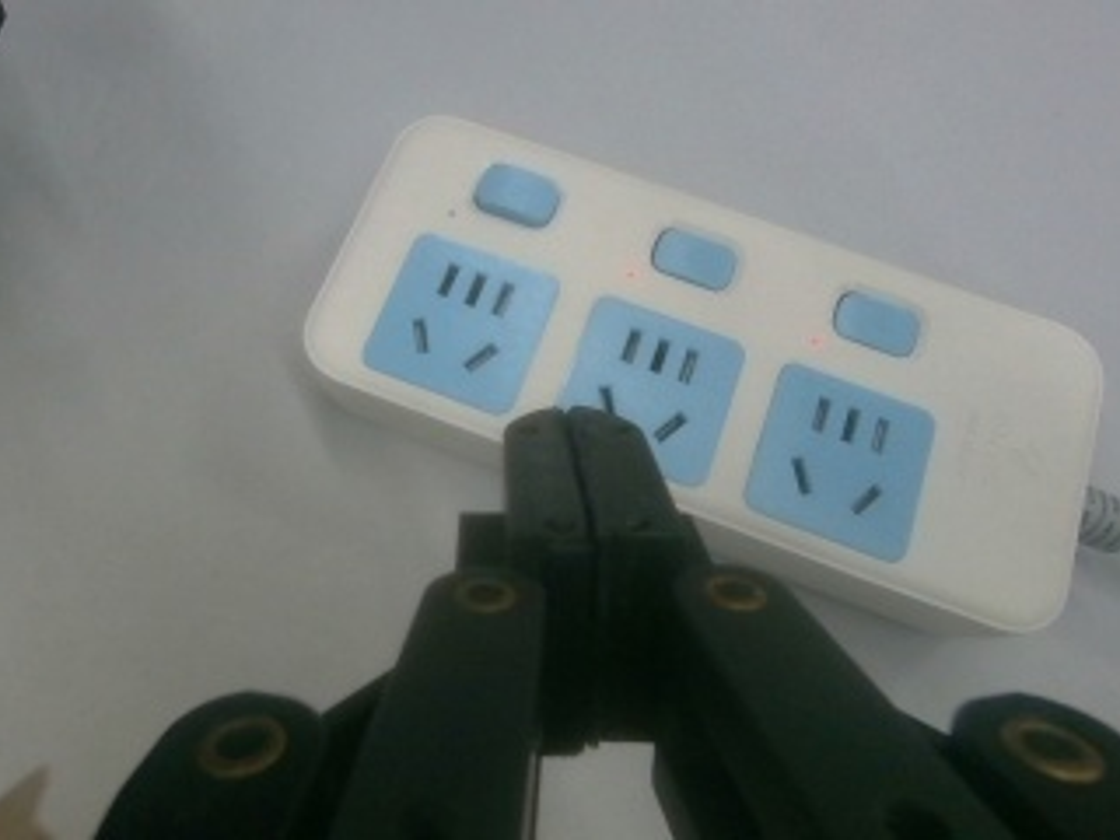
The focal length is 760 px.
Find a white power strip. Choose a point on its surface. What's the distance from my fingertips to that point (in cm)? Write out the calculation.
Where the fingertips would meet: at (559, 463), depth: about 11.2 cm
White power strip: at (862, 411), depth: about 16.1 cm
Forward = object depth - fingertip depth = 16.1 - 11.2 = 4.9 cm
Right of the fingertips: about 6.8 cm
Down from the fingertips: about -0.8 cm
Straight-line distance = sqrt(forward^2 + right^2 + down^2) = sqrt(4.9^2 + 6.8^2 + (-0.8)^2) = 8.4 cm
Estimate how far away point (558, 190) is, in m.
0.17
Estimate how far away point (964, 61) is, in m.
0.22
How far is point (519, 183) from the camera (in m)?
0.17
